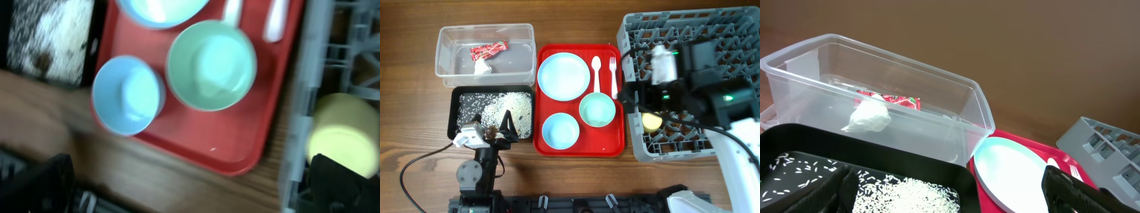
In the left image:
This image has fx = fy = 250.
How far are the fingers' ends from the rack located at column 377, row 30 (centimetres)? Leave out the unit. 30.5
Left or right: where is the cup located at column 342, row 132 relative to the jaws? right
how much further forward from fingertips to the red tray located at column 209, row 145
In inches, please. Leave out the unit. 8.8
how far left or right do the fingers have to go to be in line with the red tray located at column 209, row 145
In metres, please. 0.026 right
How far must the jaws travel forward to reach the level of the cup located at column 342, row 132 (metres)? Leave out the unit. 0.105
